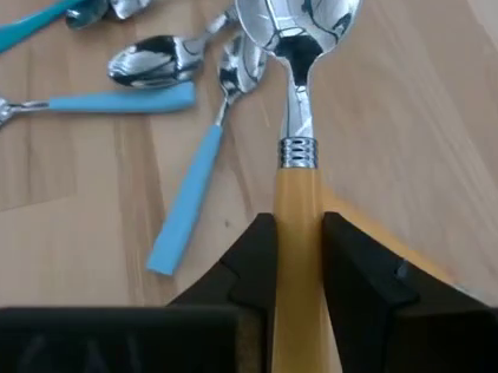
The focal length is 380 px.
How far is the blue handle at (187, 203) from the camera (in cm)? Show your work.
True size ~ 8.6 cm
Edge pixels: (159, 272), (219, 126)
Apparent size = sqrt((219 - 159)**2 + (272 - 126)**2) = 158 px
Distance from the camera = focal length * true size / apparent size = 380 * 8.6 / 158 = 20.7 cm
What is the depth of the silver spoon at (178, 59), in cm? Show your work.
True size ~ 2.9 cm
Edge pixels: (169, 36), (186, 79)
Apparent size = sqrt((186 - 169)**2 + (79 - 36)**2) = 46 px
Distance from the camera = focal length * true size / apparent size = 380 * 2.9 / 46 = 24.0 cm
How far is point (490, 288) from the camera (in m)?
0.197
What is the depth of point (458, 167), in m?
0.223
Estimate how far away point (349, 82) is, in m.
0.244
